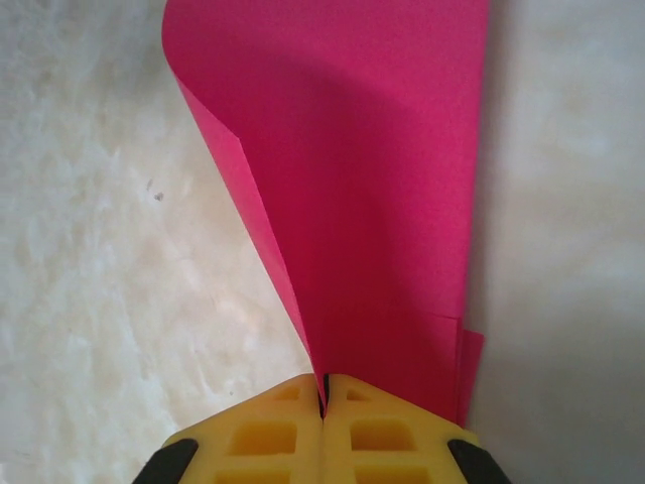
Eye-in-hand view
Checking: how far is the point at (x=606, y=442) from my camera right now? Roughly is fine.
That's 7 cm.
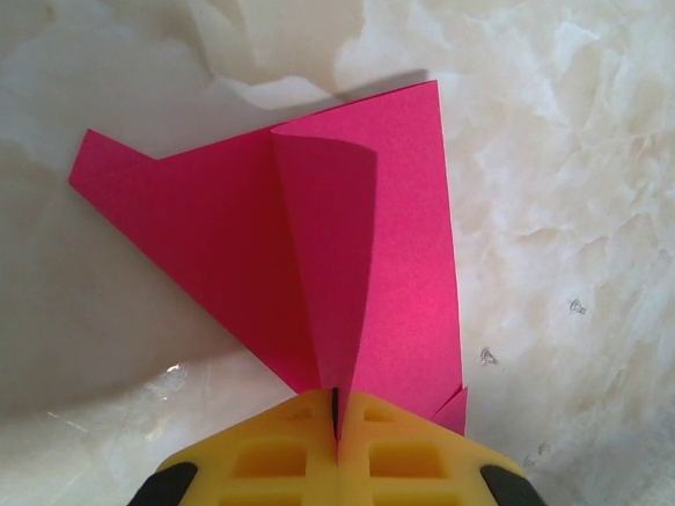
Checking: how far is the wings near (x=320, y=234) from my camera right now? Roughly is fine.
That's 11 cm.
